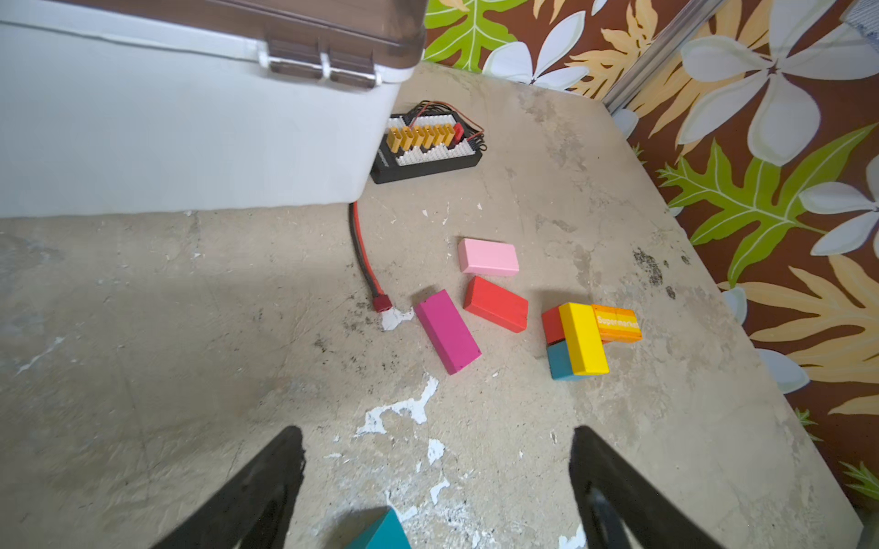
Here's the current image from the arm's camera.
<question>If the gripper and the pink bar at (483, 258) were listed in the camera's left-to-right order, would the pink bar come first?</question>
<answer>No.</answer>
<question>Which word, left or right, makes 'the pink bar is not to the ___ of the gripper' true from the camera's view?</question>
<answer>Left.</answer>
